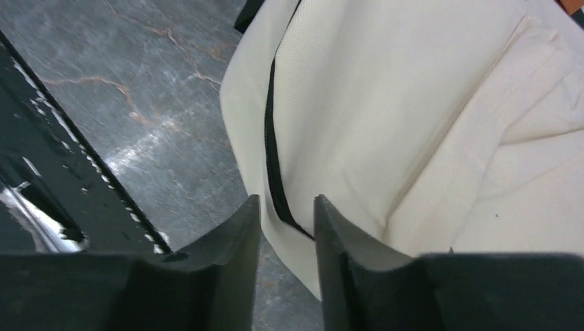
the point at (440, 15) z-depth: 22cm.
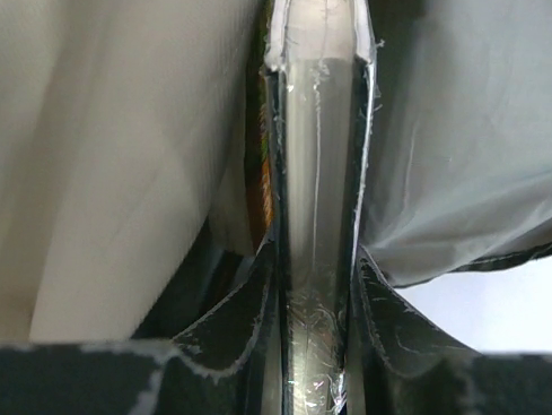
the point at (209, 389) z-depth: 4cm.
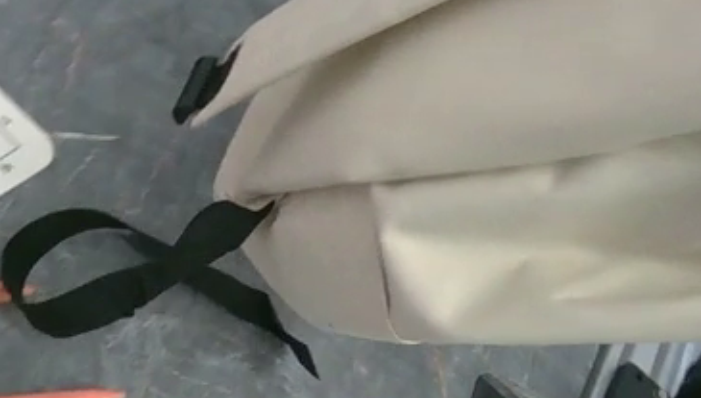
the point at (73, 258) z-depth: 47cm.
